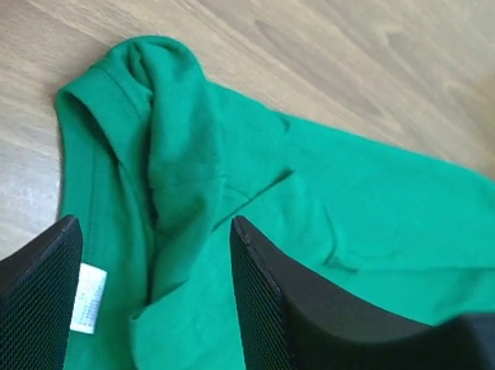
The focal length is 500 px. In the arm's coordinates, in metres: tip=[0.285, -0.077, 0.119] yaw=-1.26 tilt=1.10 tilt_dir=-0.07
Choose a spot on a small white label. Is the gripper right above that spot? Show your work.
Small white label: at (92, 277)
Going straight down, the gripper lands at: (29, 225)
Error right in the image ≈ 0.029 m
Error up in the image ≈ -0.026 m
Image right, in the arm's axes = (cos(yaw), sin(yaw)) = (cos(-1.26), sin(-1.26)) = (0.306, -0.952)
Image up, in the arm's axes = (-sin(yaw), cos(yaw)) = (0.952, 0.306)
Move = error right × image right + error up × image up = 0.029 × (0.306, -0.952) + (-0.026) × (0.952, 0.306) = (-0.016, -0.036) m
Goal = tip + move = (0.285, -0.077) + (-0.016, -0.036) = (0.269, -0.113) m
Distance to move = √((-0.016)² + (-0.036)²) = 0.039 m
Lined up (within 0.02 m)? 0.039 ≥ 0.02, so no
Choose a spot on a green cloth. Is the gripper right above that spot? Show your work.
Green cloth: at (172, 154)
Going straight down, the gripper lands at: (29, 225)
Error right in the image ≈ 0.067 m
Error up in the image ≈ 0.035 m
Image right, in the arm's axes = (cos(yaw), sin(yaw)) = (cos(-1.26), sin(-1.26)) = (0.306, -0.952)
Image up, in the arm's axes = (-sin(yaw), cos(yaw)) = (0.952, 0.306)
Move = error right × image right + error up × image up = 0.067 × (0.306, -0.952) + 0.035 × (0.952, 0.306) = (0.054, -0.053) m
Goal = tip + move = (0.285, -0.077) + (0.054, -0.053) = (0.339, -0.130) m
Distance to move = √(0.054² + (-0.053)²) = 0.076 m
Lined up (within 0.02 m)? 0.076 ≥ 0.02, so no
